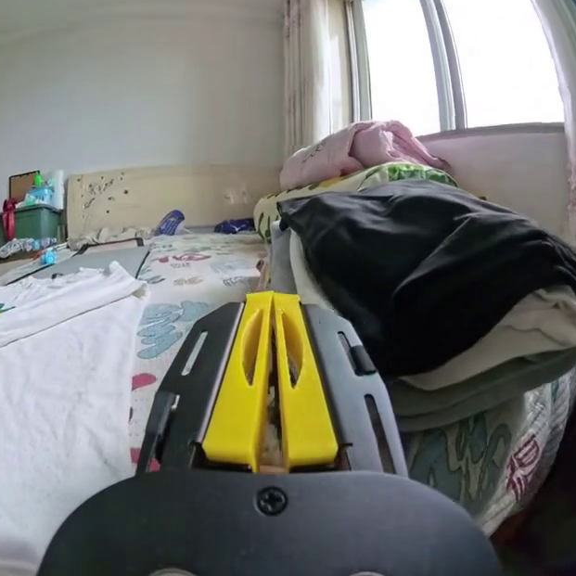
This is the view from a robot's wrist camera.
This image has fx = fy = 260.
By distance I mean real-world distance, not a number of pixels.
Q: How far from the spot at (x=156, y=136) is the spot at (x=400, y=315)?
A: Approximately 290.1 centimetres.
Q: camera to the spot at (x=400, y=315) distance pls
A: Approximately 17.1 centimetres.
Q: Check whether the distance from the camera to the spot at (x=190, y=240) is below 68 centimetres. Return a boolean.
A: False
